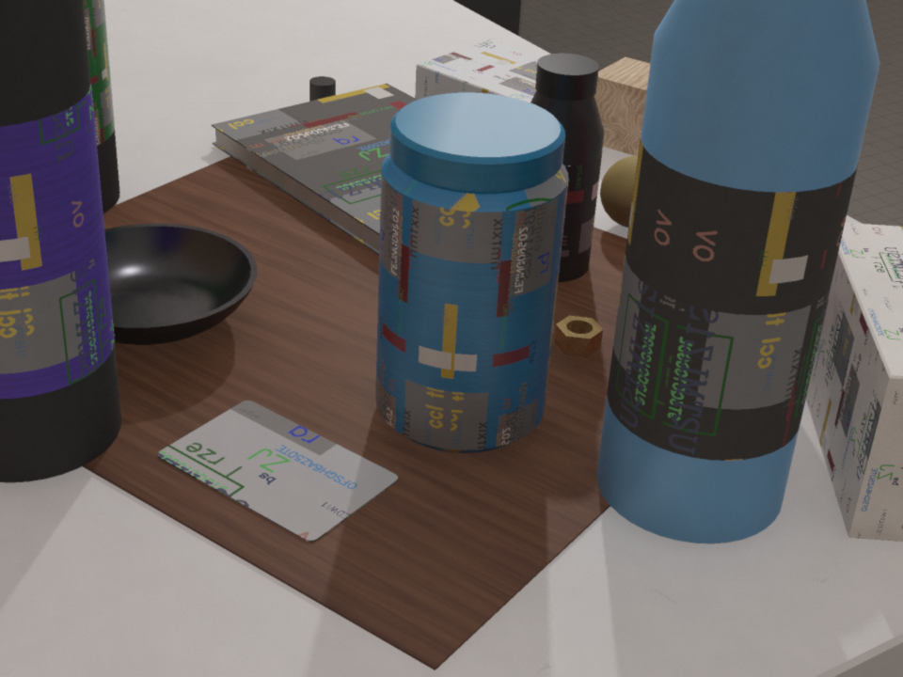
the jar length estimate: 146 mm
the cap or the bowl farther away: the cap
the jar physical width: 71 mm
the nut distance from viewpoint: 640 mm
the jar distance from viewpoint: 521 mm
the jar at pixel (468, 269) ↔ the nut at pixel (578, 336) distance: 132 mm
